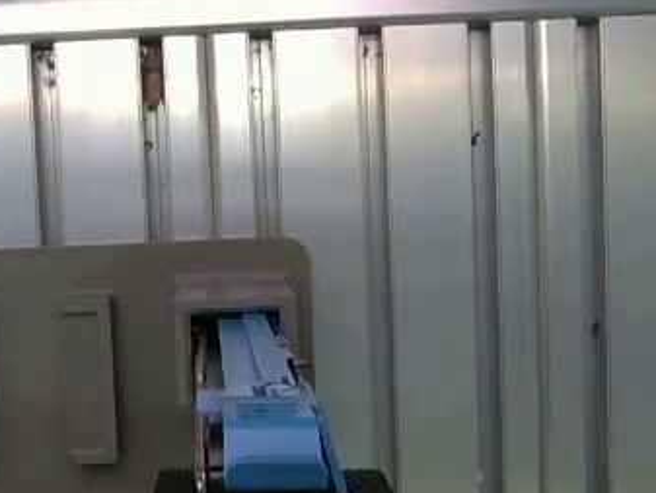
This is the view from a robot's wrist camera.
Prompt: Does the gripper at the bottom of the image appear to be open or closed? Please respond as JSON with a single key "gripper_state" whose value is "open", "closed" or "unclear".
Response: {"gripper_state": "unclear"}

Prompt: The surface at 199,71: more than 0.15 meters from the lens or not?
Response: Yes.

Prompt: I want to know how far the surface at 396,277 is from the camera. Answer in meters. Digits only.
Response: 0.293

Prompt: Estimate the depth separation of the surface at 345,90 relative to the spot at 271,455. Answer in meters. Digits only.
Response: 0.153

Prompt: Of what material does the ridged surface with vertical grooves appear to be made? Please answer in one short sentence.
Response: The ridged surface appears to be made of metal.

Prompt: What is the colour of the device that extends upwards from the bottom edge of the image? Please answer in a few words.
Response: Mostly light blue.

